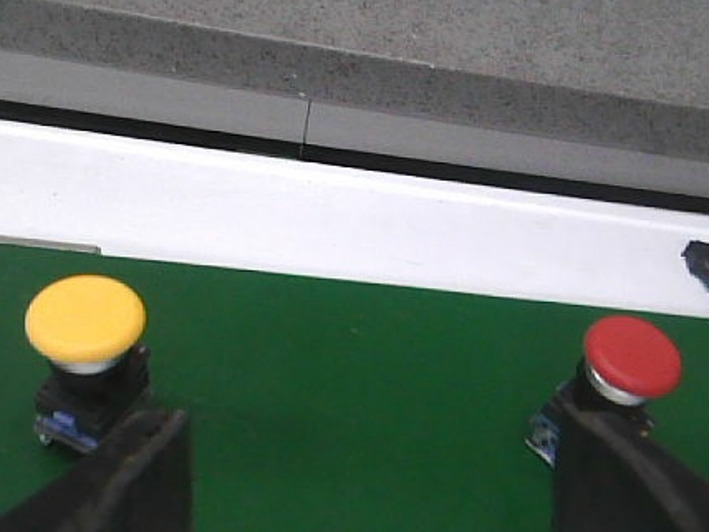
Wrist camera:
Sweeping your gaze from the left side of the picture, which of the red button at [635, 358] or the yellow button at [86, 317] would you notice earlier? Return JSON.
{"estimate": "the yellow button"}

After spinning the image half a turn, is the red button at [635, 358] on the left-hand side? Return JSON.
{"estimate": "yes"}

